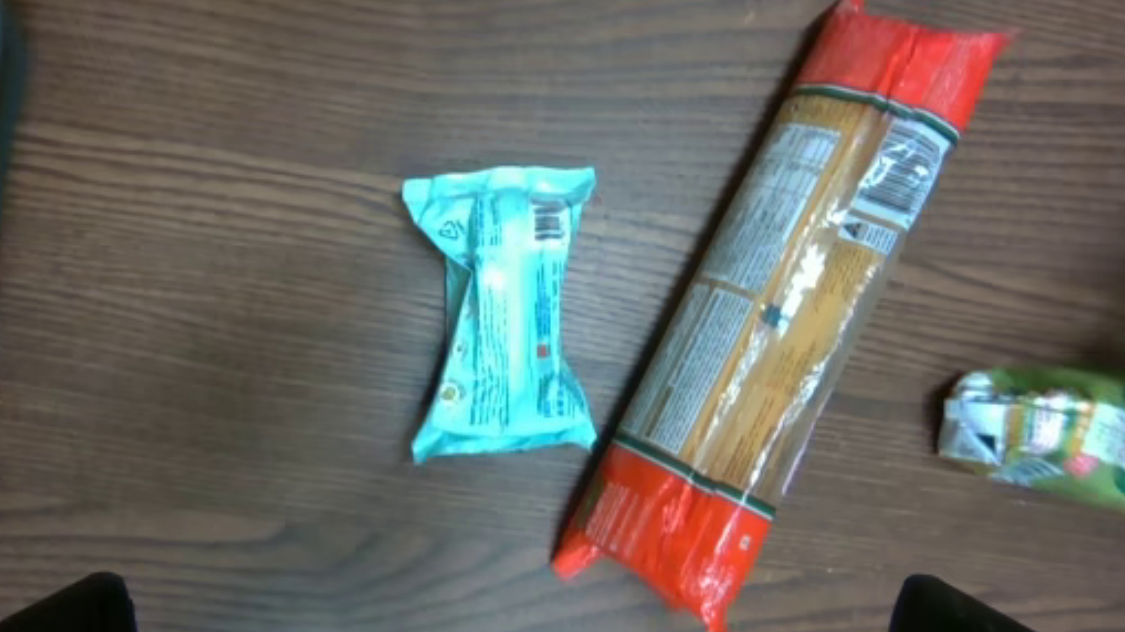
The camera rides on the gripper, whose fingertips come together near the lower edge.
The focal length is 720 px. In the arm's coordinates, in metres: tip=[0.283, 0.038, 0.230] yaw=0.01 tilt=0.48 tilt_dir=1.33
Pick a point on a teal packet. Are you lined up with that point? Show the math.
Teal packet: pixel (493, 215)
Spot straight below the gripper: (433, 443)
Error right in the image ≈ 0.025 m
Error up in the image ≈ 0.097 m
Image right, in the arm's axes = (cos(yaw), sin(yaw)) = (cos(0.01), sin(0.01)) = (1.000, 0.010)
Image up, in the arm's axes = (-sin(yaw), cos(yaw)) = (-0.010, 1.000)
Move = error right · image right + error up · image up = 0.025 · (1.000, 0.010) + 0.097 · (-0.010, 1.000) = (0.024, 0.097) m
Goal = tip + move = (0.283, 0.038) + (0.024, 0.097) = (0.307, 0.135) m
Length of the move = √(0.024² + 0.097²) = 0.100 m
Lined up (within 0.02 m)? 0.100 ≥ 0.02, so no
